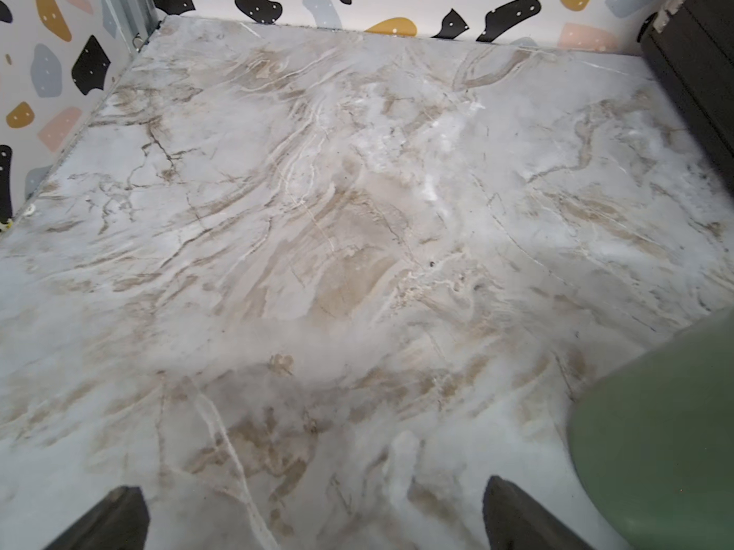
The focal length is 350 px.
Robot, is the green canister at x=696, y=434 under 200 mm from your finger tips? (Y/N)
Y
